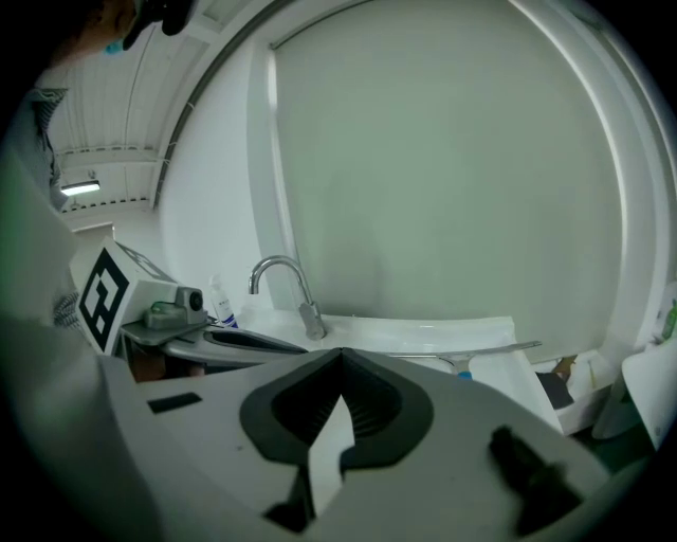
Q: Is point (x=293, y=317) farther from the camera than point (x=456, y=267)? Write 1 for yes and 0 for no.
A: 1
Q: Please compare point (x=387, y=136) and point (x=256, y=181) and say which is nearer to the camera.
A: point (x=387, y=136)
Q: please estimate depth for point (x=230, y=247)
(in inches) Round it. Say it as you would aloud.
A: twenty-seven inches
